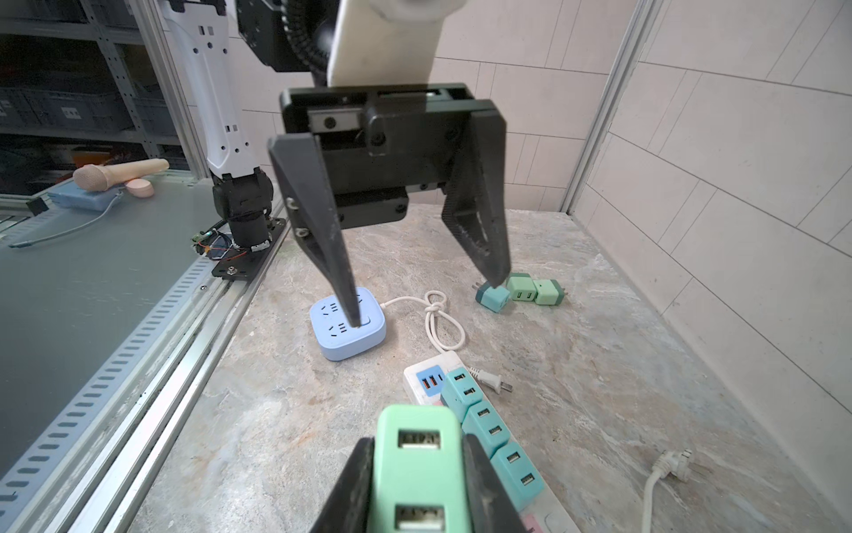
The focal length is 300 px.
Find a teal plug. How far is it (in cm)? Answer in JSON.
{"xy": [495, 298], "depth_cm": 51.0}
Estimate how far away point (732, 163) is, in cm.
44.9
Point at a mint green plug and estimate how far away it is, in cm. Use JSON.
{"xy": [551, 293], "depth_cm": 53.0}
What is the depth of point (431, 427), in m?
0.086
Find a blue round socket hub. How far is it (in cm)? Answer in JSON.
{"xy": [341, 339], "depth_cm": 40.9}
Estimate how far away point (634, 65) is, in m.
0.658
